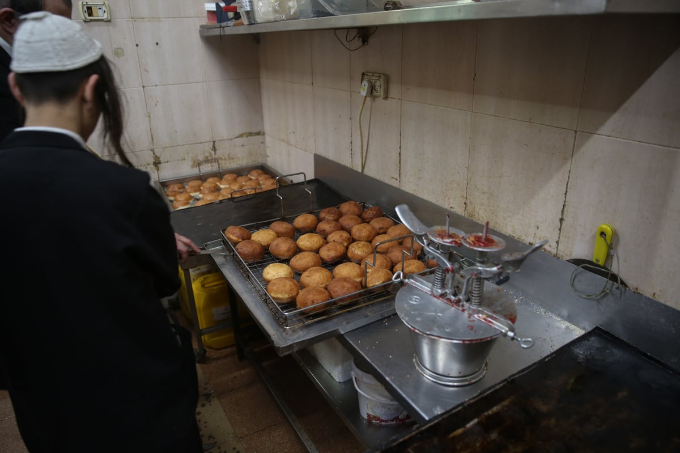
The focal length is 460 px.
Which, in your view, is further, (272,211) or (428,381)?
(272,211)

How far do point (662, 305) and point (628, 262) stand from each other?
14 centimetres

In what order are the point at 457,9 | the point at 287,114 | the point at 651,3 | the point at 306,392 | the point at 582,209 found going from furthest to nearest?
the point at 287,114, the point at 306,392, the point at 582,209, the point at 457,9, the point at 651,3

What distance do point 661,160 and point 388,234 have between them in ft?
3.15

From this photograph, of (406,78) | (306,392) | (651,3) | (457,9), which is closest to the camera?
(651,3)

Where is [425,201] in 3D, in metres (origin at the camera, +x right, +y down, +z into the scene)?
(0.35, -0.10, 1.87)

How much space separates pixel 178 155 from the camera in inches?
125

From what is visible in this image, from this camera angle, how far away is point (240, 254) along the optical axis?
1761mm

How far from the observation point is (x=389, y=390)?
3.88 ft

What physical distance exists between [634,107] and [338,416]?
1721mm

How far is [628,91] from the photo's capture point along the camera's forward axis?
114 centimetres

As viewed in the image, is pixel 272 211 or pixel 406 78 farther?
pixel 272 211

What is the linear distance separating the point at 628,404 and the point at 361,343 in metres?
0.66

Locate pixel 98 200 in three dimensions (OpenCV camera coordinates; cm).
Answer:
(-50, -5, 94)

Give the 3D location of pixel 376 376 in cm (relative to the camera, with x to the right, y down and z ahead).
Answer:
(10, 40, 123)

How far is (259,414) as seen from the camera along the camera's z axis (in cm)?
216

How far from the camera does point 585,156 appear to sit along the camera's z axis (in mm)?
1273

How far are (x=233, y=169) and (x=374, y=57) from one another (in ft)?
5.21

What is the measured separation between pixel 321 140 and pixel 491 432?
1.96 m

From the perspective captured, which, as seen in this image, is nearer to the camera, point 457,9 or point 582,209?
point 457,9

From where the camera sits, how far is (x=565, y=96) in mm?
1281

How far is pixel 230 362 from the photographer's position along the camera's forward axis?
2494 mm

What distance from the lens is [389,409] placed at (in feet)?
4.85
